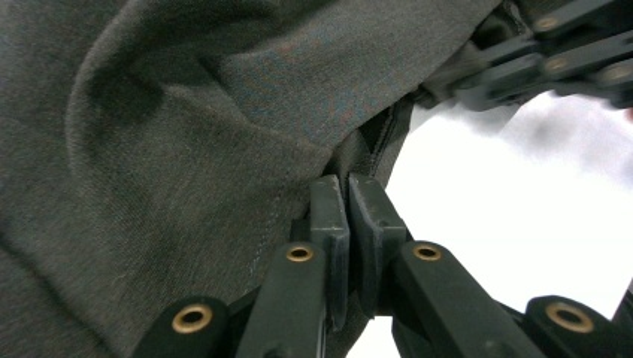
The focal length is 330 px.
Estimate the distance between the camera and the spot at pixel 554,225. -> Roughly 0.198 m
Estimate the distance between the camera and the spot at pixel 99,237. -> Roughly 0.111 m
Estimate the distance between the camera and the spot at pixel 111,178. -> Roughly 0.111 m
Estimate the distance between the camera and the spot at pixel 279,105. -> Roughly 0.123 m
